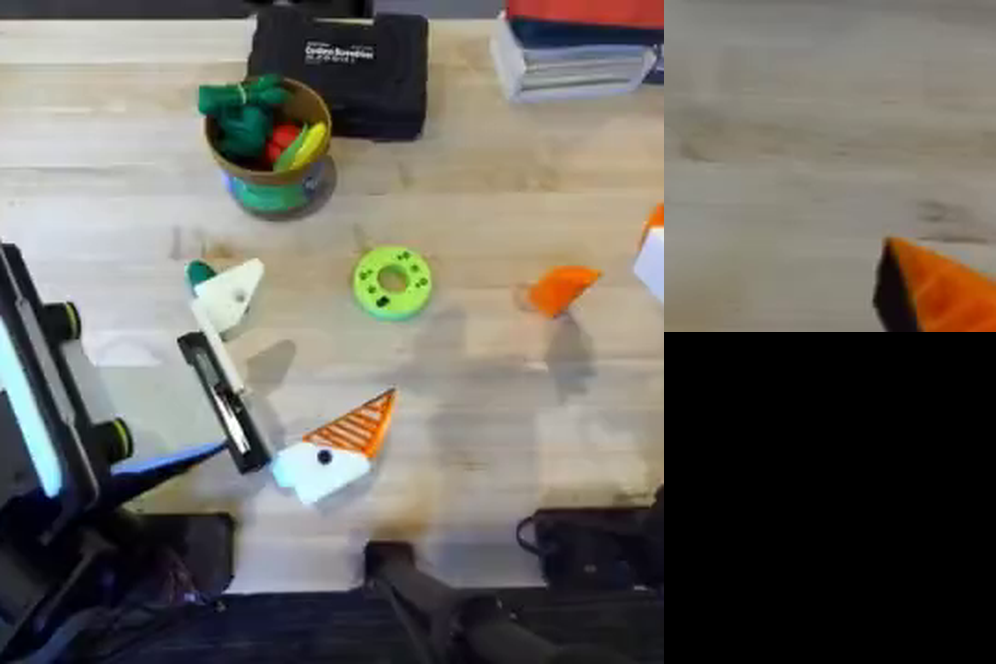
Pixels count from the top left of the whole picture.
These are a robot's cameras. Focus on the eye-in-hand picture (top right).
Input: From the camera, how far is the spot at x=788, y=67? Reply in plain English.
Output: The camera is 52.2 centimetres from the spot at x=788, y=67.
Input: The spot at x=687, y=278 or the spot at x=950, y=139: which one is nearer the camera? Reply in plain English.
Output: Going with the spot at x=687, y=278.
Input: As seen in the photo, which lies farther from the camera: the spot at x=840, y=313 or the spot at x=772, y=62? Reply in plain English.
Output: The spot at x=772, y=62 is the farther one.
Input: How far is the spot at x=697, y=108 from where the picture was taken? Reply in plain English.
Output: 49.2 centimetres or so.
